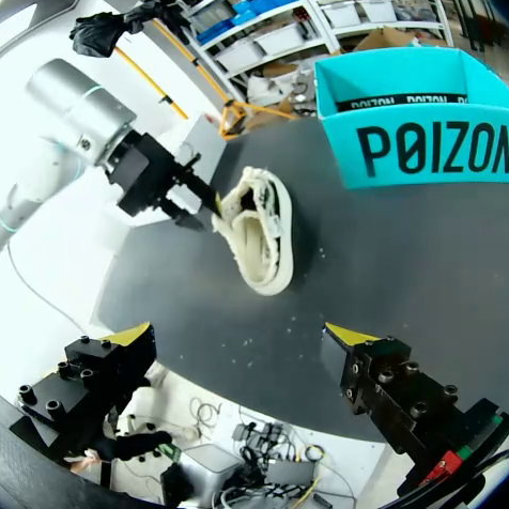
Split the photo with one vertical cut so the teal shoebox and the shoe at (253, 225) land in different parts: is the shoe in the right or left part?

left

Sorting by position in the frame with the lowest in the image listed first, which of the shoe or the teal shoebox comes first?

the shoe

Suppose a laser rangefinder on the camera measures both. Which reflection returns later, the shoe or the teal shoebox?

the shoe

If some code reports x(the shoe) > x(the teal shoebox) for this photo, which way across the image, left or right, does its x-axis run?

left

If depth keying removed only the more distant of the teal shoebox and the shoe, would the shoe stay in the picture?

no

